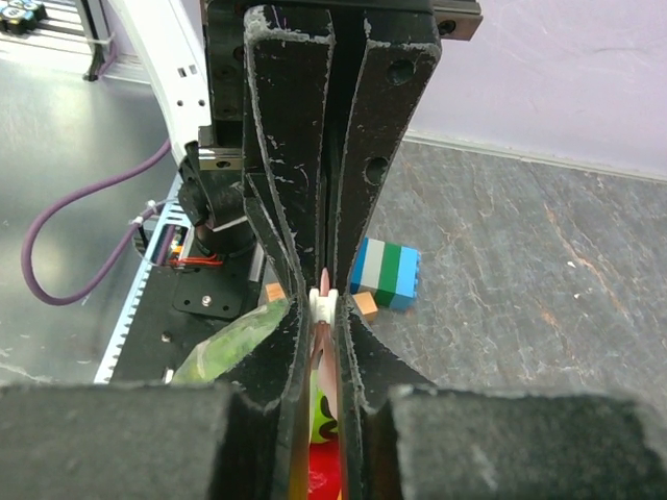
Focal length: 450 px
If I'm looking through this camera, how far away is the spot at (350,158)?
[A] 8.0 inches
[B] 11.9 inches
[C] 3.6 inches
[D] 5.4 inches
D
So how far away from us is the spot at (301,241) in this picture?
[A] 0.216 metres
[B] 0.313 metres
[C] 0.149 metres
C
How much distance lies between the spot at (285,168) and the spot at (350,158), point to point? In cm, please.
2.0 centimetres.
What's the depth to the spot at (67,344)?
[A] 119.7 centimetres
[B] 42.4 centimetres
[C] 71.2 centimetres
B
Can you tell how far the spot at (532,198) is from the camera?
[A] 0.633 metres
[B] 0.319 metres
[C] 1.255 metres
A
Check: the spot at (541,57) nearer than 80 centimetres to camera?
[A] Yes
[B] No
A
